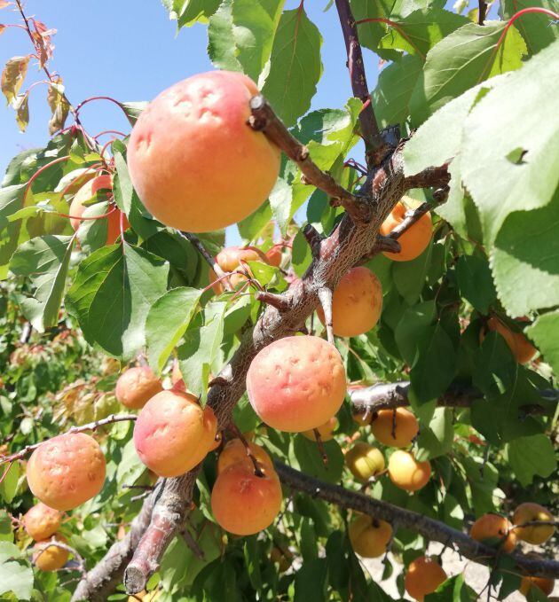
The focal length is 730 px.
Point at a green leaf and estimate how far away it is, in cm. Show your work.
Position in the image: (294, 66)
Opposite edges: (287, 124), (302, 4)
Size in the image = sqrt((302 - 287)^2 + (124 - 4)^2) = 121 px
Physical size: about 6.1 cm
Depth = focal length * physical size / size in the image = 730 * 6.1 / 121 = 36.8 cm
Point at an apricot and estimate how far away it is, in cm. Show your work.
Position in the image: (202, 154)
Opposite edges: (193, 230), (213, 71)
Size in the image = sqrt((213 - 193)^2 + (230 - 71)^2) = 160 px
Physical size: about 4.9 cm
Depth = focal length * physical size / size in the image = 730 * 4.9 / 160 = 22.4 cm
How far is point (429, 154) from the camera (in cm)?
24.0
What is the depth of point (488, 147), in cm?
20.2
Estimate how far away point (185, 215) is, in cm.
23.2
